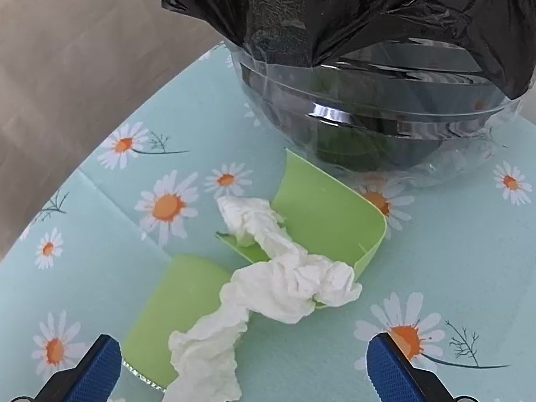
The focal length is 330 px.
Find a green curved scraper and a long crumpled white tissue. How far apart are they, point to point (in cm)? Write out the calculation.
Green curved scraper: at (171, 315), depth ≈ 18.8 cm
Long crumpled white tissue: at (236, 321), depth ≈ 15.6 cm
Offset across the image ≈ 3.8 cm
Depth offset = 18.8 - 15.6 = 3.2 cm
Distance = √(offset across the image² + depth offset²) = √(3.8² + 3.2²) = 5.0 cm
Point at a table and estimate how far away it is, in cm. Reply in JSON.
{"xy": [509, 321], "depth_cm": 16.0}
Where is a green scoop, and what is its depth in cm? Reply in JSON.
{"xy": [327, 213], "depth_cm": 19.9}
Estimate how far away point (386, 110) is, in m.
0.147
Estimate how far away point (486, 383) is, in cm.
14.9
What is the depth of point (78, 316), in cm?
23.9
